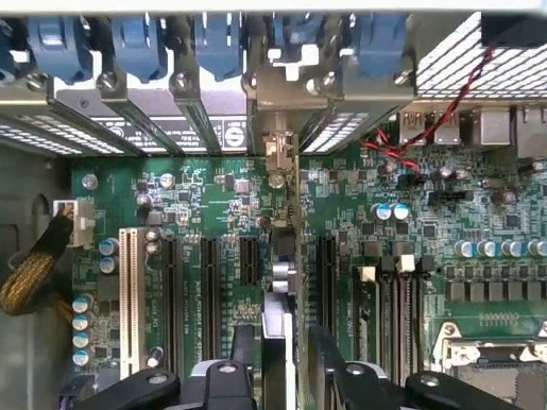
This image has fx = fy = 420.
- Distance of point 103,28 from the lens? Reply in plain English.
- From the lens, point 103,28 is about 0.104 metres away.
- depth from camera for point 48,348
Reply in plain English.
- In this image, the depth of point 48,348 is roughly 0.202 metres.
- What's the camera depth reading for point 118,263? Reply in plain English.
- The camera sees point 118,263 at a depth of 0.217 metres.
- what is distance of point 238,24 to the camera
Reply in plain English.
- Along the camera's viewing axis, point 238,24 is 0.102 metres out.
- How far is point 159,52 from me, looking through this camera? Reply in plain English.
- The picture puts point 159,52 at a depth of 0.104 metres.
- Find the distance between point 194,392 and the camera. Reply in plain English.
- Point 194,392 is at a depth of 0.100 metres.
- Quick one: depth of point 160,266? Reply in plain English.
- The camera depth at point 160,266 is 0.219 metres.
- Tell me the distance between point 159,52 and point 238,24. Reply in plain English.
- A straight line from point 159,52 to point 238,24 would be 0.021 metres long.
